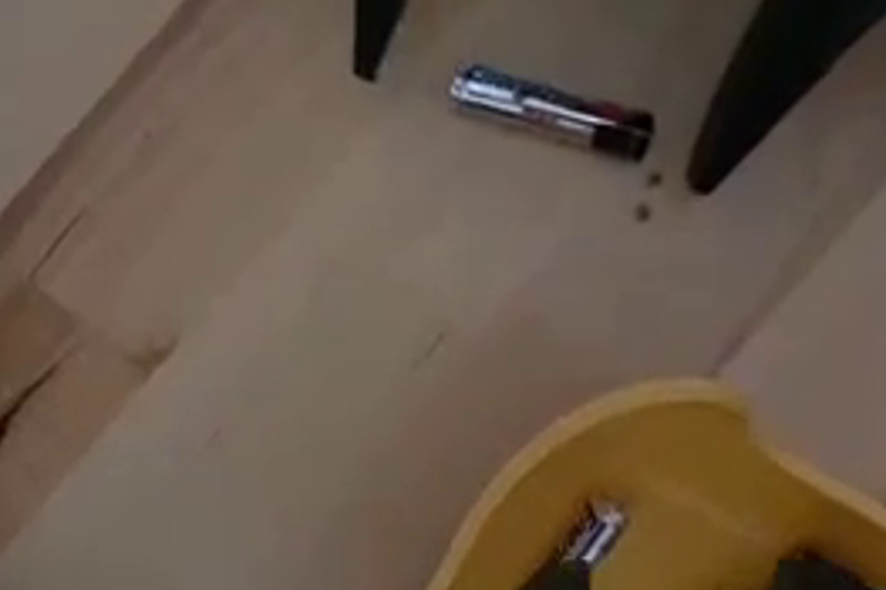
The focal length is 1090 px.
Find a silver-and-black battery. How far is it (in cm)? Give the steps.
Location: (547, 109)
Edge pixels: (451, 83), (652, 141)
Size in the image = √((652 - 451)² + (141 - 83)²) = 209 px
Real size ≈ 4.4 cm
Depth = focal length · real size / size in the image = 1090 · 4.4 / 209 = 22.9 cm
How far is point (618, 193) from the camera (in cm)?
23.6
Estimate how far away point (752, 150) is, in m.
0.217
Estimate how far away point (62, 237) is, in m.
0.230
